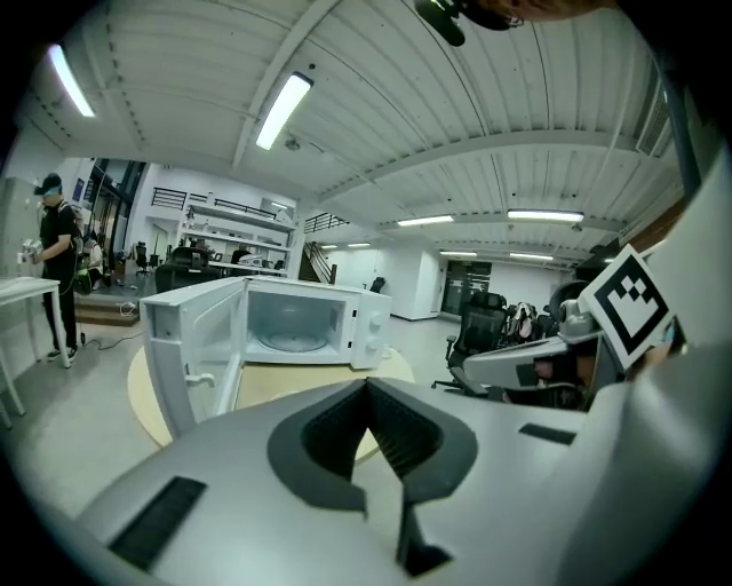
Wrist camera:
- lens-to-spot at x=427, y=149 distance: 1.85 m
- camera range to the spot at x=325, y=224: 5.74 m
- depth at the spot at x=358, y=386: 0.10 m
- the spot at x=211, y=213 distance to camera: 2.16 m
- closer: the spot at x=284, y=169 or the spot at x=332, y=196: The spot at x=284, y=169
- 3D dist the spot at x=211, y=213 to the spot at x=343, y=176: 2.46 m
